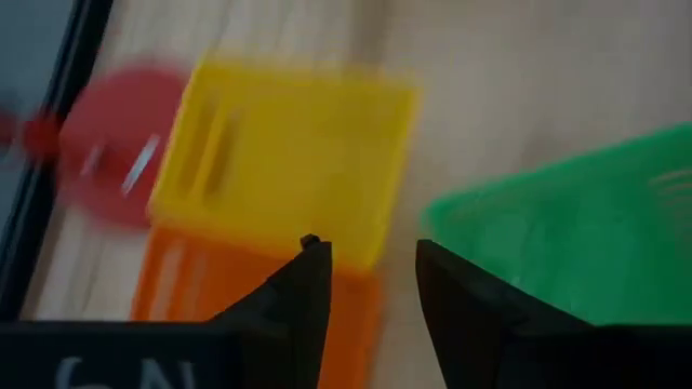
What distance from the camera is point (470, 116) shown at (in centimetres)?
25.1

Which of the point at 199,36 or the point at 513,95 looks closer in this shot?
the point at 513,95

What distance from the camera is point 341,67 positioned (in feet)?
0.91

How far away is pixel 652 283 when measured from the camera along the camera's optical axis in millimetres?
212

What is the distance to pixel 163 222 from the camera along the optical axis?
219mm

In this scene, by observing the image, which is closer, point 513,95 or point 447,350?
point 447,350

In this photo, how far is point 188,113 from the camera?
23.8cm

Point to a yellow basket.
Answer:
(288,151)

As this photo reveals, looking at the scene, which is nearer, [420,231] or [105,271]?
[420,231]

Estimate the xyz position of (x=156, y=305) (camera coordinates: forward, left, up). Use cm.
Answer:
(23.2, 12.9, -7.2)

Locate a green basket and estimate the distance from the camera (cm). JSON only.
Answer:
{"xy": [572, 238], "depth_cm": 22.6}

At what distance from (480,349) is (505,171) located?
19.8cm

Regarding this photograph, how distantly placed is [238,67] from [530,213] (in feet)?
0.71

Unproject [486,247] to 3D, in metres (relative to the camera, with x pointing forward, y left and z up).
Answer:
(0.235, -0.092, -0.034)

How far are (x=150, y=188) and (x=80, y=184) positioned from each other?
0.06 metres

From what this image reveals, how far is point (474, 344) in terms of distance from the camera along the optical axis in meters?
0.07

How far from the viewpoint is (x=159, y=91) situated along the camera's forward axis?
283 millimetres

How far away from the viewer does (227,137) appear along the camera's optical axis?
0.27m

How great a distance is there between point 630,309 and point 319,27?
0.30 metres
